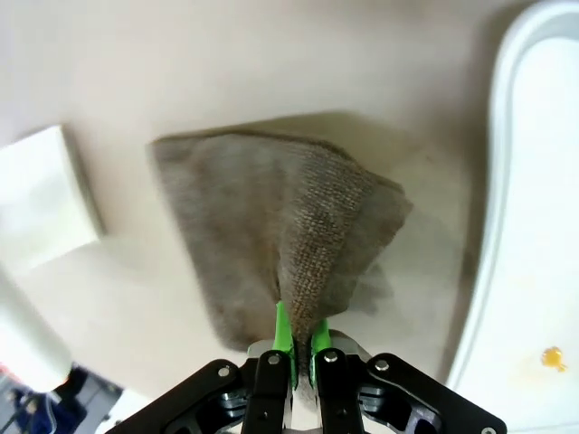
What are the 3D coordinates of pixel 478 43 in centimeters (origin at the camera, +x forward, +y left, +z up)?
(11.3, -8.2, 7.9)

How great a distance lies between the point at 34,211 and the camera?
21.1 cm

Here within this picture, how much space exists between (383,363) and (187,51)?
0.569 ft

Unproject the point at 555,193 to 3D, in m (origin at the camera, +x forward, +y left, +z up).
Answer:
(0.128, -0.134, 0.015)

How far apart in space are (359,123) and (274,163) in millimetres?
47

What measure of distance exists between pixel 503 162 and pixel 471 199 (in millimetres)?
40

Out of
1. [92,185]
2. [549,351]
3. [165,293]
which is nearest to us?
[549,351]

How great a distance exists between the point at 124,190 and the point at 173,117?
0.079 m

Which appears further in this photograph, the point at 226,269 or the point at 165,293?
the point at 165,293

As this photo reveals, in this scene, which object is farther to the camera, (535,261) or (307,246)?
(535,261)

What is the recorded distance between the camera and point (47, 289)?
0.393 m

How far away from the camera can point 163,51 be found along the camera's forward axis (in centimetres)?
16.1

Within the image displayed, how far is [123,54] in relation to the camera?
6.66 inches

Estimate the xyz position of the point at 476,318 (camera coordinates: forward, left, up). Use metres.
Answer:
(0.150, -0.098, -0.050)

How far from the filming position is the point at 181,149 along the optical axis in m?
0.184

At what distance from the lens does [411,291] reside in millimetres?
187

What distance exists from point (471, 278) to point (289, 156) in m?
0.123

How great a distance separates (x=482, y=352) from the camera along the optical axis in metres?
0.187

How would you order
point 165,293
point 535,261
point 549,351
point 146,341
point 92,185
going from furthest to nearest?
point 146,341, point 165,293, point 92,185, point 549,351, point 535,261

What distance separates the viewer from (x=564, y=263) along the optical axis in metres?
0.141

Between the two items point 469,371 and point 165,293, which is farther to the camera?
point 165,293

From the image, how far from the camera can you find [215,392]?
3.37 inches

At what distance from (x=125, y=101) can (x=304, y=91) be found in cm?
12.0
